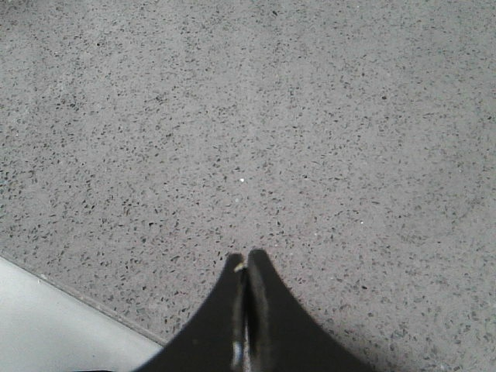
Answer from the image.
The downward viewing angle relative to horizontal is 61°.
